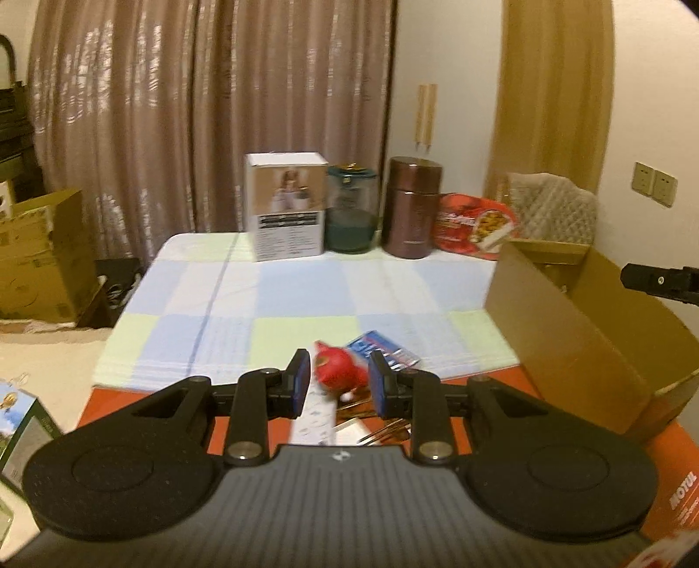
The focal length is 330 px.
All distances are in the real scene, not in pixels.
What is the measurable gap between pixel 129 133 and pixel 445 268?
4.816ft

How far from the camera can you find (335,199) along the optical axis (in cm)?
60.0

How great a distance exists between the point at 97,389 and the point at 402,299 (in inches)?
18.38

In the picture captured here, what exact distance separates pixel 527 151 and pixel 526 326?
0.57 meters

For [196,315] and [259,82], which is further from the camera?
[259,82]

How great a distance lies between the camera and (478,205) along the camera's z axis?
65.8 cm

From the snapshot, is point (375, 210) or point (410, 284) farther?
point (375, 210)

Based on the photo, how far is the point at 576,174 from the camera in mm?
783

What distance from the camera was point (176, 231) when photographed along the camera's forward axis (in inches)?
57.68

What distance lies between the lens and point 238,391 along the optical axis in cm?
8.7

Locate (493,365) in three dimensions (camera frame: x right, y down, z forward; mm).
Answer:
(206, 120, 395)

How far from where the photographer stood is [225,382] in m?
0.35

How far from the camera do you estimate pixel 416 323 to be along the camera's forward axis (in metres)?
0.47

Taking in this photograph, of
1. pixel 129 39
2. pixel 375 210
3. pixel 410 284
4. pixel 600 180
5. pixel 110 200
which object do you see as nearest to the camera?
pixel 410 284

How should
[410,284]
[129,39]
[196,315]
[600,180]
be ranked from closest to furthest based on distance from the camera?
[196,315], [410,284], [600,180], [129,39]

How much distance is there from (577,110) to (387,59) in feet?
2.89

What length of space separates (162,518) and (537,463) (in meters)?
0.07

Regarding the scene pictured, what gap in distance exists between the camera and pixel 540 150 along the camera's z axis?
72.3 cm

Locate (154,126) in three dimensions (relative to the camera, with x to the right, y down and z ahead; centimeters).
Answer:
(-85.0, -68.8, 119.7)

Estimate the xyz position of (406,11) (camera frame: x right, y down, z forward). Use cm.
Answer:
(27.8, -113.7, 103.3)

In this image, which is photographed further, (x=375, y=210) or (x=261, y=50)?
(x=261, y=50)

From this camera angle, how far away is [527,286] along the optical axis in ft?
1.27

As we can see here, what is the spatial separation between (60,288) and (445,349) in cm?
109.6
